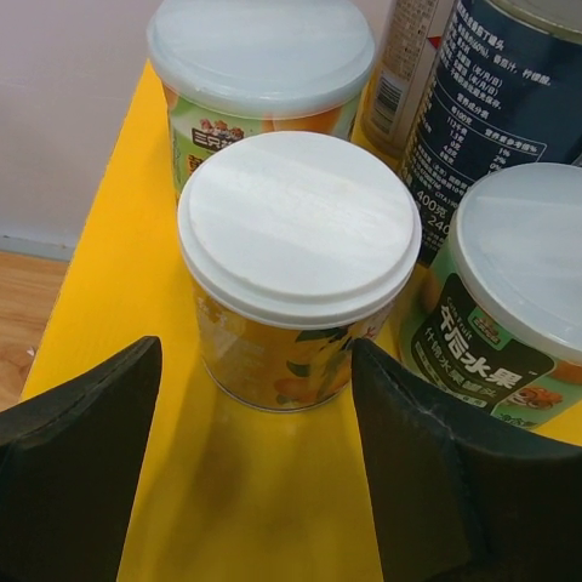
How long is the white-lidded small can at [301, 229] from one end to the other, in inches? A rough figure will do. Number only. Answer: 3
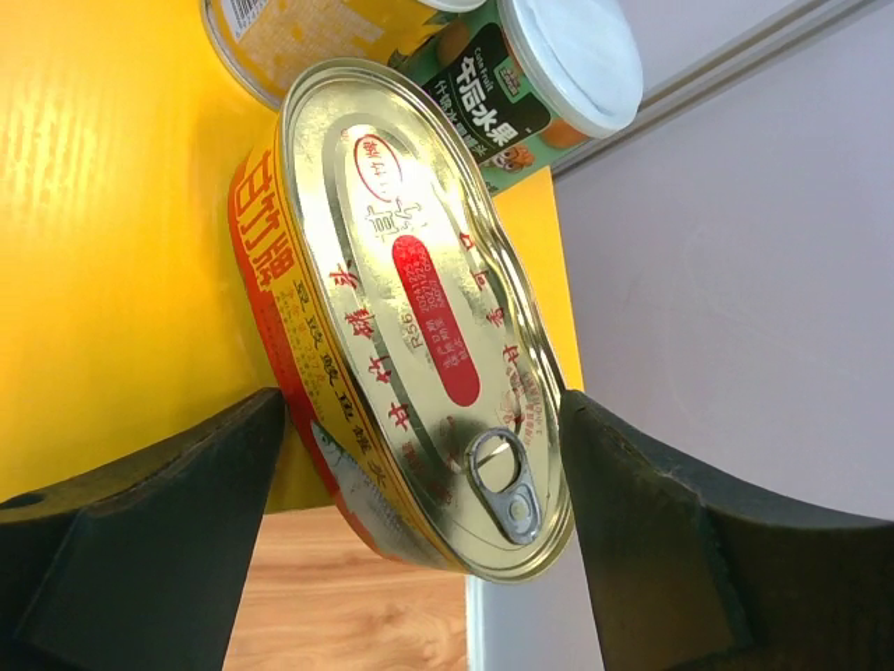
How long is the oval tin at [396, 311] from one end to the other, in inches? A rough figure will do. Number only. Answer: 5
